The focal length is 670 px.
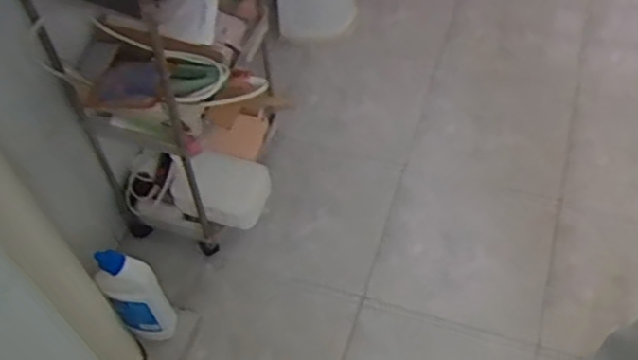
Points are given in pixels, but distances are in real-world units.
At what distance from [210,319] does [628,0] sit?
1.125 metres

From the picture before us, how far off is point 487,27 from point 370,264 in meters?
0.576

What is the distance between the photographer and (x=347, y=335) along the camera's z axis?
107.5 cm

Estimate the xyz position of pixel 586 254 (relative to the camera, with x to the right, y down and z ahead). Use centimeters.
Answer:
(44.9, 12.5, 113.1)

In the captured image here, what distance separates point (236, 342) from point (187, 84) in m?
0.432

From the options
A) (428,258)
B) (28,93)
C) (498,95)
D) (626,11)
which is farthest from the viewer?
(626,11)

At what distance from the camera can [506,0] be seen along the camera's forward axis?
4.756ft

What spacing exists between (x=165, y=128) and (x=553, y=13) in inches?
35.54

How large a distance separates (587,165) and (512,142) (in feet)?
0.448

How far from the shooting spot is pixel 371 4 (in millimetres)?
1436

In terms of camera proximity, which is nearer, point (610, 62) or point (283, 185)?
point (283, 185)

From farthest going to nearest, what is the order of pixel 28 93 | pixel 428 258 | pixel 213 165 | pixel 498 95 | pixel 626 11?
pixel 626 11 > pixel 498 95 > pixel 428 258 > pixel 213 165 > pixel 28 93

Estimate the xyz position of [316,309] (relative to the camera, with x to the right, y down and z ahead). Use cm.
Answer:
(-0.4, 21.9, 114.2)

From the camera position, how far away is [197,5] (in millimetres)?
934

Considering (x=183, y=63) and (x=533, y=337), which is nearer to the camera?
(x=183, y=63)

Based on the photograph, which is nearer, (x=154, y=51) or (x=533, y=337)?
(x=154, y=51)

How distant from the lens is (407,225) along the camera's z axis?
1.190m

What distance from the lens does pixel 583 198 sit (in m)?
1.180

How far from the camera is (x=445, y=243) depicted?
116.8cm

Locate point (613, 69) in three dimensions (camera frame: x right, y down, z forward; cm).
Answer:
(58.7, -22.0, 134.3)

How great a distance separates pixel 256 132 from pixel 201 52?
0.977 ft

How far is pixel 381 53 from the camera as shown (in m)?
1.377

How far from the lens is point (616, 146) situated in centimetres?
123.0
